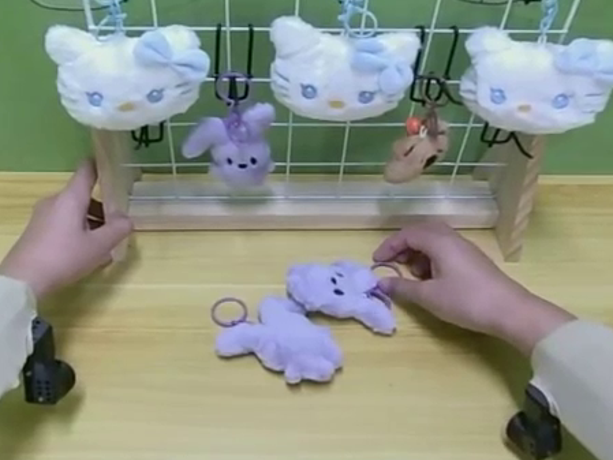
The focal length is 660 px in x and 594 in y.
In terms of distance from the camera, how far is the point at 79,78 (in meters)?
0.432

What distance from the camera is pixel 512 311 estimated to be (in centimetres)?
46.6

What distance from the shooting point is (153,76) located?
438 mm

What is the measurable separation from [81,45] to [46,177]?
23.0 cm

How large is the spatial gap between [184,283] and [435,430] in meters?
0.234

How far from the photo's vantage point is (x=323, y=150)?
65.4 centimetres

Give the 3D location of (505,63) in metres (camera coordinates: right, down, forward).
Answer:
(0.139, -0.129, 0.452)

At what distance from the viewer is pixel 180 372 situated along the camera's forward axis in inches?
20.48

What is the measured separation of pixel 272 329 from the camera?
1.709ft

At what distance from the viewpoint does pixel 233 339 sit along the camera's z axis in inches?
20.67

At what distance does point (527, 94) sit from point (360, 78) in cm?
11.8

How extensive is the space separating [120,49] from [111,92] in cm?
3.3

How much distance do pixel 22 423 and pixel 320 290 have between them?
24.1 centimetres

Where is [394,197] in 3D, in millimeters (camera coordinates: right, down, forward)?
(81, -34, 620)

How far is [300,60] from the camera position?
45.0cm

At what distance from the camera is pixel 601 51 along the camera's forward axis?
0.433 m

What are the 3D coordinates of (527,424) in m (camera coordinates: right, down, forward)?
(0.144, 0.139, 0.463)
